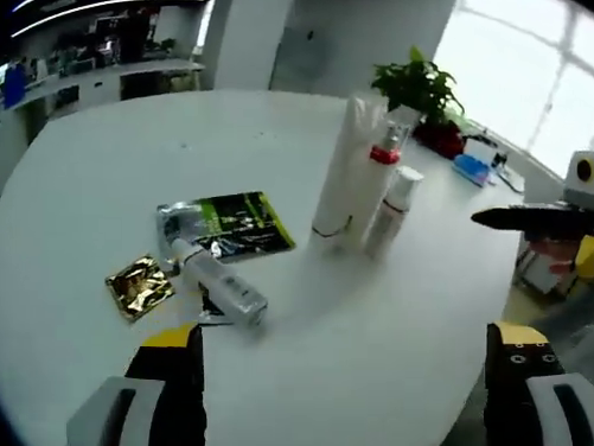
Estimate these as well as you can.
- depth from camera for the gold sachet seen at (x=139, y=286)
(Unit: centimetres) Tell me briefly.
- The depth is 21.1 cm.
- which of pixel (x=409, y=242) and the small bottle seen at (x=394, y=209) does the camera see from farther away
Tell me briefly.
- Pixel (x=409, y=242).
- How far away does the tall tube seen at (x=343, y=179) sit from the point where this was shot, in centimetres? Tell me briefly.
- It's roughly 23.4 cm from the lens.
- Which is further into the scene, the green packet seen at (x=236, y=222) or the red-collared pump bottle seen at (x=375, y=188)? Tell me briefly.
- Looks like the green packet.
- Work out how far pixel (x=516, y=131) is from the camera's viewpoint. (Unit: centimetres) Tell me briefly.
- Its depth is about 138.5 cm.
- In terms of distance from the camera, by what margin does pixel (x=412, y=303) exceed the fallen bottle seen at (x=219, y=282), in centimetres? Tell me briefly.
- That's about 5.6 cm.
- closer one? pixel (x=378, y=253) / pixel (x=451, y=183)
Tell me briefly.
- The closer one is pixel (x=378, y=253).
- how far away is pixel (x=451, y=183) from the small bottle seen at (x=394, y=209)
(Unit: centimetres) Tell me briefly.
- ~49.3 cm
